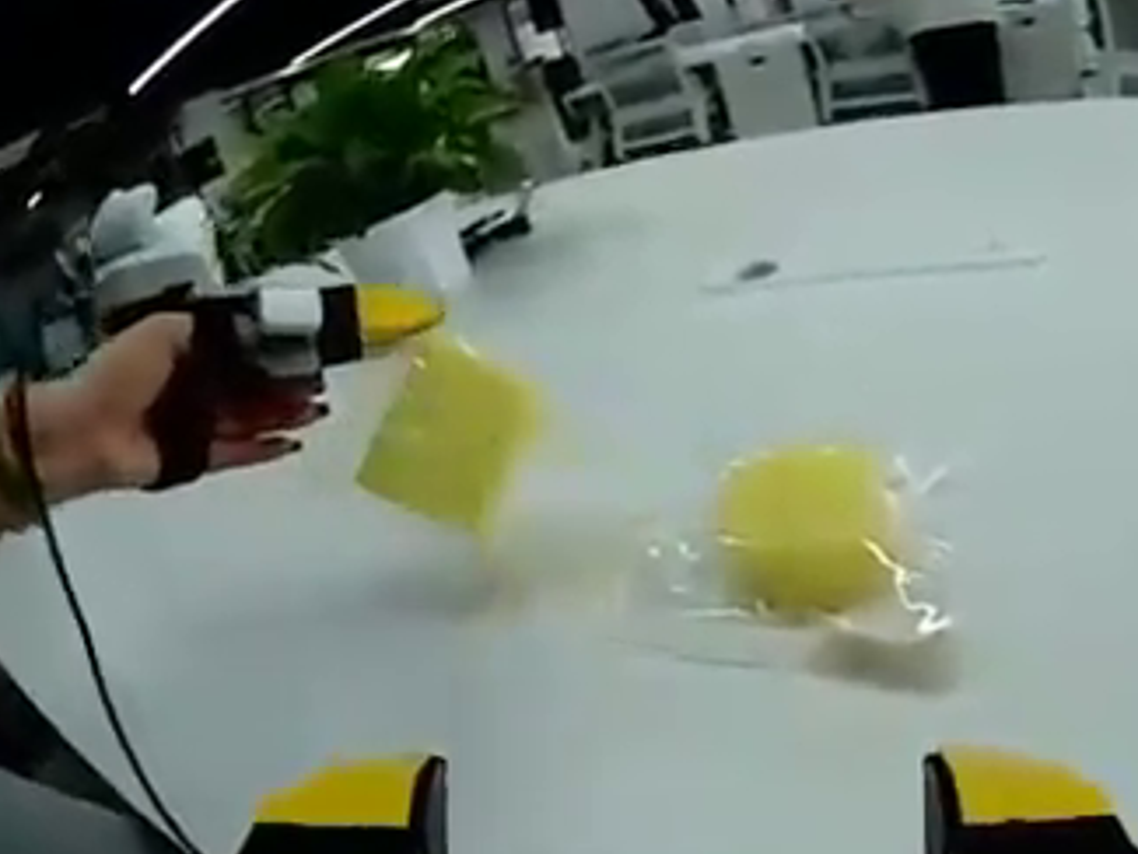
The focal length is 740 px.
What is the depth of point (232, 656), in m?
0.404
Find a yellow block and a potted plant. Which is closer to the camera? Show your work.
Yellow block: pixel (460, 425), depth ≈ 35.8 cm
Potted plant: pixel (369, 162), depth ≈ 71.3 cm
Depths: 35.8 < 71.3
Closer: yellow block
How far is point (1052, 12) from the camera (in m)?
2.359
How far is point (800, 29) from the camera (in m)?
2.859
